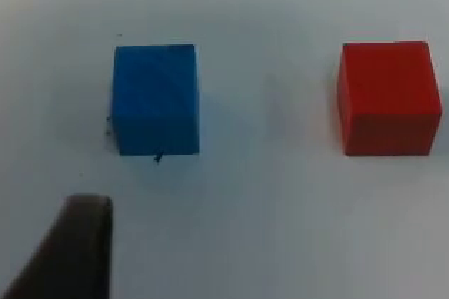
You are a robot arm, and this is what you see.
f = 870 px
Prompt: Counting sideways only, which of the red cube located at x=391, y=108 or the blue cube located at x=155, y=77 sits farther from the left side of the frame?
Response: the red cube

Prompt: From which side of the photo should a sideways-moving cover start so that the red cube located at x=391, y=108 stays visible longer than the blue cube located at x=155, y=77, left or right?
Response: left

